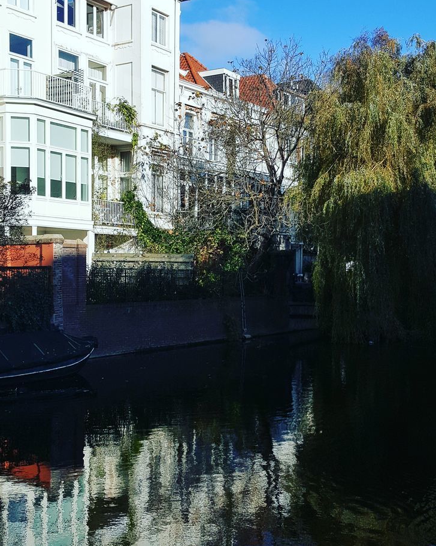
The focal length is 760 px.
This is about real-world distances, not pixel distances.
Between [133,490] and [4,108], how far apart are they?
20.7m

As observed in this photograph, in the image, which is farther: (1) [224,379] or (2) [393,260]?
(2) [393,260]

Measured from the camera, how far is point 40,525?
6.94m

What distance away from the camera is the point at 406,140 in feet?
80.5

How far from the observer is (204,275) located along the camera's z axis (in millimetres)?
28455

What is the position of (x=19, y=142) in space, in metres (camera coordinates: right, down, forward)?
(-6.89, -4.53, 26.38)

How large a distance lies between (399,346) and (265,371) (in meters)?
7.68

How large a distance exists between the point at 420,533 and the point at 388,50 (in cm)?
2258

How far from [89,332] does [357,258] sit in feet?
29.2

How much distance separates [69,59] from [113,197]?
610 centimetres

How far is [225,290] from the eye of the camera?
1158 inches

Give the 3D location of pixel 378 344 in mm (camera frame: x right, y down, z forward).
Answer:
(5574, 2474, 26391)

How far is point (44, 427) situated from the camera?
471 inches

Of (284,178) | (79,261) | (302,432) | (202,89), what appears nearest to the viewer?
(302,432)

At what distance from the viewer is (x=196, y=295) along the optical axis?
28.0 meters

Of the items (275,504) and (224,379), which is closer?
(275,504)

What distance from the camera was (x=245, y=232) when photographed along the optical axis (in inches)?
1168

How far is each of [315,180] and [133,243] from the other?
896 cm

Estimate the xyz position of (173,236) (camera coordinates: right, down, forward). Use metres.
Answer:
(-1.82, -1.48, 30.98)

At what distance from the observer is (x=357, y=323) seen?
2508 cm

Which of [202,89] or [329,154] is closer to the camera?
[329,154]

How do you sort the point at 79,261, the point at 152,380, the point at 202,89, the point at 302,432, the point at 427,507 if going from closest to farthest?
the point at 427,507 < the point at 302,432 < the point at 152,380 < the point at 79,261 < the point at 202,89

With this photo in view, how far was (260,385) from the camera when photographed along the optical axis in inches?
670
